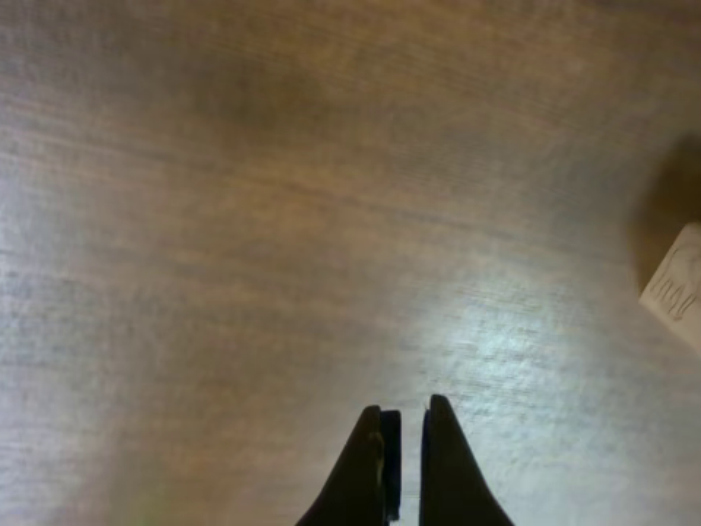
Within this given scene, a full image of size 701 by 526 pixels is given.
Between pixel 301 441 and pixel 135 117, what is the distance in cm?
11.8

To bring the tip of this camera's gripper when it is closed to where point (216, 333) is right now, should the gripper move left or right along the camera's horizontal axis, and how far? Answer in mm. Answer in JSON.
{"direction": "left", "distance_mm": 48}

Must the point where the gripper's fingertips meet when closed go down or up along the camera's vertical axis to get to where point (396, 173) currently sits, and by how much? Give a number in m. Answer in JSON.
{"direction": "up", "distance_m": 0.058}

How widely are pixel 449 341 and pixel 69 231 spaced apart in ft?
0.370

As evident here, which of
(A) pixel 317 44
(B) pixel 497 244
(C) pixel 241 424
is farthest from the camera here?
(C) pixel 241 424

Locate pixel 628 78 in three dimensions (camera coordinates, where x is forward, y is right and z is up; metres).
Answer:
(0.115, 0.071, 0.047)

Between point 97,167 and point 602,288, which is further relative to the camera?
point 602,288

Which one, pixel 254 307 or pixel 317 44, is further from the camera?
pixel 254 307

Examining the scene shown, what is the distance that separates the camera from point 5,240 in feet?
0.426

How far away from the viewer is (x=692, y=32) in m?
0.110

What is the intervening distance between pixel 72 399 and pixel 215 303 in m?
0.060

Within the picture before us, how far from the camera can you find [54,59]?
0.360 feet

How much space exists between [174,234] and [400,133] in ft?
0.215

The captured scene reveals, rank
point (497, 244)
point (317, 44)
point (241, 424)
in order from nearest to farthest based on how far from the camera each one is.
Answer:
point (317, 44)
point (497, 244)
point (241, 424)

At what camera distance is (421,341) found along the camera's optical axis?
0.152m

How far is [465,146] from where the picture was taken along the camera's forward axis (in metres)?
0.122

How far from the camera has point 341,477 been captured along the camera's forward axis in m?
0.066

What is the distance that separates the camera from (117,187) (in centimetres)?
12.4

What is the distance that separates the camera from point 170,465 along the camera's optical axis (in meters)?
0.174

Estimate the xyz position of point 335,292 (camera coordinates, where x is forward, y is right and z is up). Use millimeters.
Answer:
(142, -4, -9)

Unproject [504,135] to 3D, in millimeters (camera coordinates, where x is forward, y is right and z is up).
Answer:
(121, 40, 33)

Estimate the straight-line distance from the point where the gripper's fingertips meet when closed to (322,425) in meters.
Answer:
0.079

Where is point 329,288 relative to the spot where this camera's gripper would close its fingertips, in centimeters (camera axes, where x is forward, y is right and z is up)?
(4.6, -1.4, 2.6)

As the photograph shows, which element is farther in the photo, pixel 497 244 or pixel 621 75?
pixel 497 244

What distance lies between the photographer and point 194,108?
116mm

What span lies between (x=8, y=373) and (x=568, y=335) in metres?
0.176

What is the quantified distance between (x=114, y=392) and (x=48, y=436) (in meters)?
0.030
